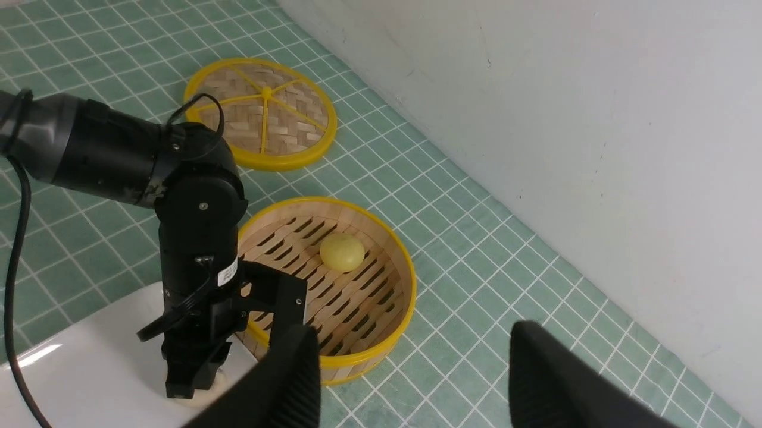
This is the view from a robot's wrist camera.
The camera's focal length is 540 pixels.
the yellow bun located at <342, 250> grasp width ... 5.5 centimetres.
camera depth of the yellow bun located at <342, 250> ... 65.5 centimetres.
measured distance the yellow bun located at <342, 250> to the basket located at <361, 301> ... 6.7 centimetres.
